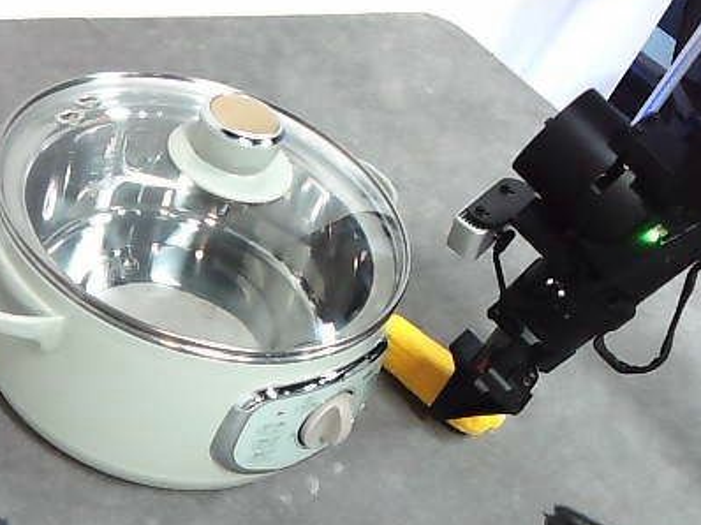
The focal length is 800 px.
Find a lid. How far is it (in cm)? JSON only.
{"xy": [173, 259], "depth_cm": 57.4}
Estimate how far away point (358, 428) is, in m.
0.564
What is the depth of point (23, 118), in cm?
44.8
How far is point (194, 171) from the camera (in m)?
0.415
